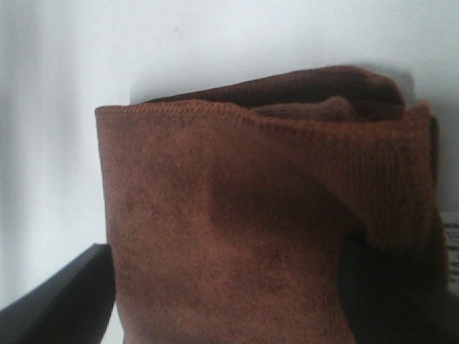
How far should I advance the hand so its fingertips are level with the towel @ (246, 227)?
Approx. 22 millimetres.
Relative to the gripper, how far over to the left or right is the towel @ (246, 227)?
About 9 millimetres to the right, I think.
